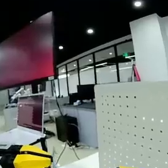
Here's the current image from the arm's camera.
The large red screen at pixel column 25, row 51 and point column 18, row 94: how much farther off is the second one? 363 centimeters
What's the distance to point column 65, row 143 from the camera position? 259 centimeters
Is point column 94, row 26 nearer the camera than point column 59, row 94, or is it the reverse? point column 94, row 26
How far is point column 65, row 143 away from the large red screen at pixel column 25, row 51? 239 centimeters
How far does point column 127, row 39 lie from the point of view of this shot? 358 centimeters
How much distance lies between point column 59, row 94 and point column 18, row 94, point to point? 205 centimeters
Is point column 87, row 147 more than 100 centimeters from where the picture was taken? (yes/no) yes
